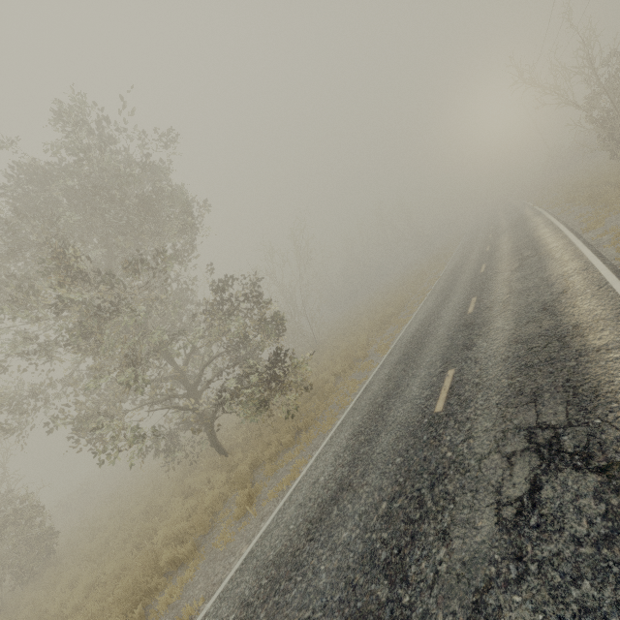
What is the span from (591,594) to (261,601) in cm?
433

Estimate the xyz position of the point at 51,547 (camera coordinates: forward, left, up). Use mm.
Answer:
(14148, 11783, -10855)

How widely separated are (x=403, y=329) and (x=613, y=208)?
9839 mm

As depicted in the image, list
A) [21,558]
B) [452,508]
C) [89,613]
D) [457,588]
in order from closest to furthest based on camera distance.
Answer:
1. [457,588]
2. [452,508]
3. [89,613]
4. [21,558]

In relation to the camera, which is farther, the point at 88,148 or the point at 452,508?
the point at 88,148

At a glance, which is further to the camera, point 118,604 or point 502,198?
point 502,198

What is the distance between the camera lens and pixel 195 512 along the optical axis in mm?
10055

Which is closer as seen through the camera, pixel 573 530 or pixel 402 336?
pixel 573 530

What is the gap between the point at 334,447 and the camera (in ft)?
26.6

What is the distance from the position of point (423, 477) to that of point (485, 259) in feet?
54.3

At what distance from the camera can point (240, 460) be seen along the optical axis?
39.4ft

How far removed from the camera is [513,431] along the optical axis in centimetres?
479

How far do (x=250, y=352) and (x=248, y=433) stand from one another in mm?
4196

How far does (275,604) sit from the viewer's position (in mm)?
4523

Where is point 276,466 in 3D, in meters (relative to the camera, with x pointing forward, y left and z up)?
(9.52, 1.03, -4.80)

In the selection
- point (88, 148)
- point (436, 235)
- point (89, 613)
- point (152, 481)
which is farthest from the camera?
point (436, 235)

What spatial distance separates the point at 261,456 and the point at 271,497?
3081 mm

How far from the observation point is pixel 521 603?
112 inches

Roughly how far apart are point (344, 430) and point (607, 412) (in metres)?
5.78

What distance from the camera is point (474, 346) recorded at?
329 inches

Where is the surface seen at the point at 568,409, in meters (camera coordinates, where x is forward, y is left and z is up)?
(4.60, -3.83, -1.47)

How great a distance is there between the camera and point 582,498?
3.38 metres

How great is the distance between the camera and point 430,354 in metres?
9.78
